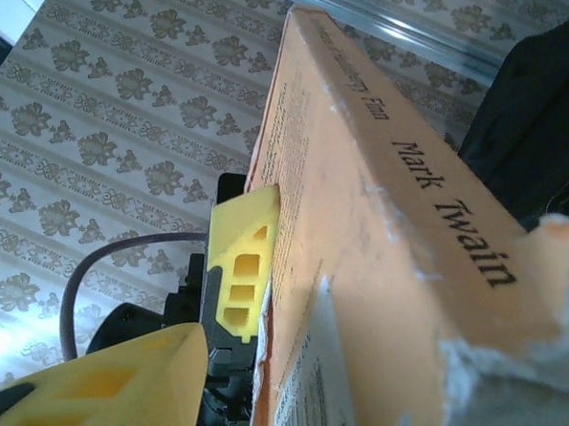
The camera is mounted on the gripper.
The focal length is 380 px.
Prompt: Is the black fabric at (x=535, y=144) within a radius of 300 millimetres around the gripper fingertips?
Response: No

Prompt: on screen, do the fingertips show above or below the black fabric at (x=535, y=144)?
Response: Below

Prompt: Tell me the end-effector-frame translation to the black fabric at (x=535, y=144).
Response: Right 225 millimetres, down 35 millimetres and forward 277 millimetres

